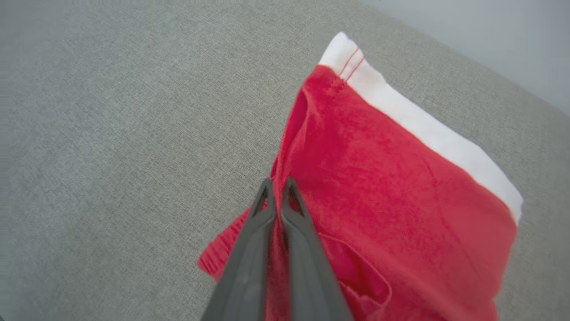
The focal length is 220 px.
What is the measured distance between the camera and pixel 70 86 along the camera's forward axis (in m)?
0.195

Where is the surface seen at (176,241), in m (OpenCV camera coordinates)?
(-0.080, 0.047, 0.156)

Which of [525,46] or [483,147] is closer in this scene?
[483,147]

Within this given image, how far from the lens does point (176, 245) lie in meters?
0.156

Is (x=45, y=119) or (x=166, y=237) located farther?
(x=45, y=119)

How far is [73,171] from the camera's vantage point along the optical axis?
174 mm

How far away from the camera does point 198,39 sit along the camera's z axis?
0.206 meters

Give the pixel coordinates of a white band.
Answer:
(428, 133)

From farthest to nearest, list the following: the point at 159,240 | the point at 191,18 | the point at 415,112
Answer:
1. the point at 191,18
2. the point at 415,112
3. the point at 159,240

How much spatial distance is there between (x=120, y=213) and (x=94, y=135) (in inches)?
2.94

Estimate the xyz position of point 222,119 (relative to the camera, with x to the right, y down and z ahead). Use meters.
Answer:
(-0.053, -0.048, 0.179)

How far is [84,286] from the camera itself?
0.156 m

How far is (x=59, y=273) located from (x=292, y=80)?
0.802ft

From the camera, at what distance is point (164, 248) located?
15.6 cm

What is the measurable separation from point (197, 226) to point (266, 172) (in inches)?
2.52

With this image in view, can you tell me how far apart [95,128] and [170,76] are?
0.258 ft

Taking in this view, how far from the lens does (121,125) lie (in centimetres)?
18.1

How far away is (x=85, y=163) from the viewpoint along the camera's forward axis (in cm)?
17.5
